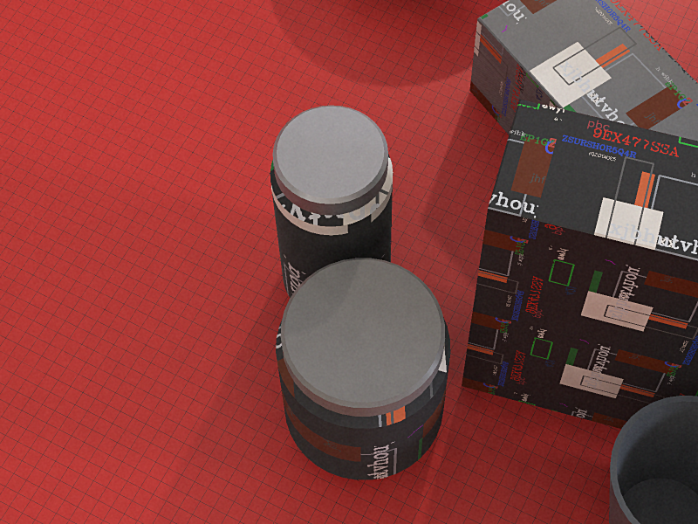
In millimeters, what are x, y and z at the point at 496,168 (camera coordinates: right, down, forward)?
(87, -55, 831)

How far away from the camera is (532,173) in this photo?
59.8cm

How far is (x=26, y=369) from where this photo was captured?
776 millimetres

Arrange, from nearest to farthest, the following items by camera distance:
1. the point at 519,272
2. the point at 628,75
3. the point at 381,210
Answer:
1. the point at 519,272
2. the point at 381,210
3. the point at 628,75

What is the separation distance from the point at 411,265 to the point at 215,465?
16.0cm

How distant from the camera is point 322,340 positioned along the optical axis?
0.669 metres

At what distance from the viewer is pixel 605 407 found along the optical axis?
2.413 ft

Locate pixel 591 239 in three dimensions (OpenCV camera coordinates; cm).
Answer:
(10.2, -0.9, 58.9)

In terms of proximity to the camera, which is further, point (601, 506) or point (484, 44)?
point (484, 44)

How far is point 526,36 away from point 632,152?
19.9 centimetres

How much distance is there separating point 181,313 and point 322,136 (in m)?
0.162

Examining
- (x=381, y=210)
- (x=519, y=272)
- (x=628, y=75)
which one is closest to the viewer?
(x=519, y=272)

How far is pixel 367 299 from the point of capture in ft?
2.226

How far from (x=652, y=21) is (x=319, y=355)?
1.155ft

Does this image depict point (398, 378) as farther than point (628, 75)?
No

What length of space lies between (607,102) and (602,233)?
197 millimetres

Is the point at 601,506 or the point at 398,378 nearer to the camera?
the point at 398,378

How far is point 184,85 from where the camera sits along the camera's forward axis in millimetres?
861

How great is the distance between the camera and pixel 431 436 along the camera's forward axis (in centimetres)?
73.1

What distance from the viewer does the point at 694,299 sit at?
60.8 cm

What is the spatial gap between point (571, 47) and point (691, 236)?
8.87 inches

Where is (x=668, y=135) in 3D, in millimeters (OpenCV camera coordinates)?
(138, -54, 606)

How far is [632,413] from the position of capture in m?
0.732
